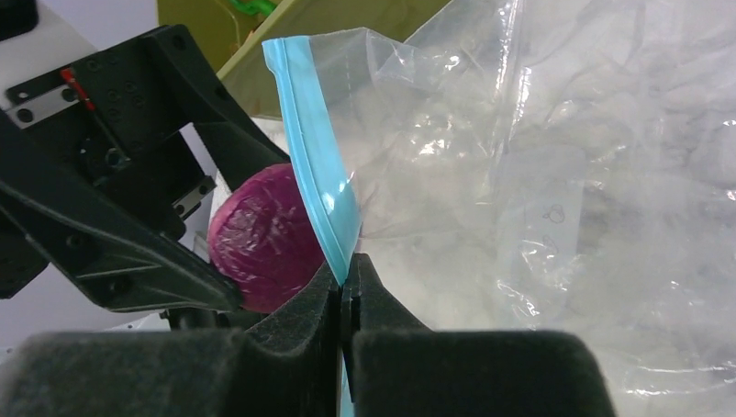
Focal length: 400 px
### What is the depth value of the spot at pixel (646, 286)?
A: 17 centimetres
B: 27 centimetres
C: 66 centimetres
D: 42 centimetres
B

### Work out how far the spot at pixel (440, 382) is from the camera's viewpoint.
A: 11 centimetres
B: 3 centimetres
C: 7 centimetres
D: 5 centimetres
B

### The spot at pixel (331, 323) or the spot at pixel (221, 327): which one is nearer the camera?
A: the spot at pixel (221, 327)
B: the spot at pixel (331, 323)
B

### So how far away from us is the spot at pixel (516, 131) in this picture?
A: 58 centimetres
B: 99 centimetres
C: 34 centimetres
C

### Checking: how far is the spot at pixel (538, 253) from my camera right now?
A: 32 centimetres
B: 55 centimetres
A

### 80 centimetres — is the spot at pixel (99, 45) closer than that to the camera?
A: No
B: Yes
B

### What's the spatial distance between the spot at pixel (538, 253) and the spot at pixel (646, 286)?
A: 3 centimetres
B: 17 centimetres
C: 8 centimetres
C

